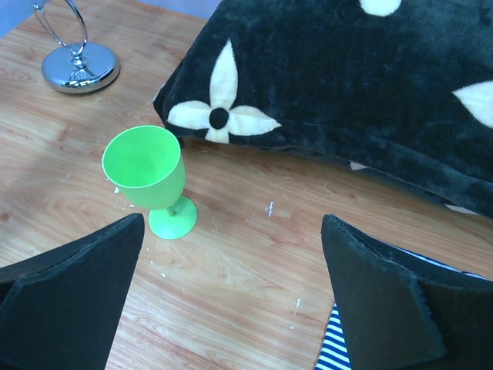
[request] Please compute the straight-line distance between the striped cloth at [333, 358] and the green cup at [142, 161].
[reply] 13.3in
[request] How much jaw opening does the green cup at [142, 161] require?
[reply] 2.9in
